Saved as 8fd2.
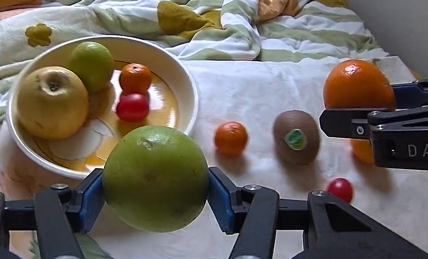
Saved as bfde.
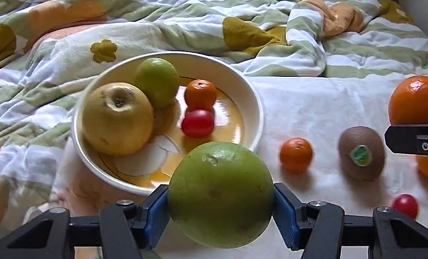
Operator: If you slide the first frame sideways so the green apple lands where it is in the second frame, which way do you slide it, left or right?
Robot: Right
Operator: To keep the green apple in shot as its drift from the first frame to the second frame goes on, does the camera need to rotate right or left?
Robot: Right
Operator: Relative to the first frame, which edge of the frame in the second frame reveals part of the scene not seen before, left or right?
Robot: Left
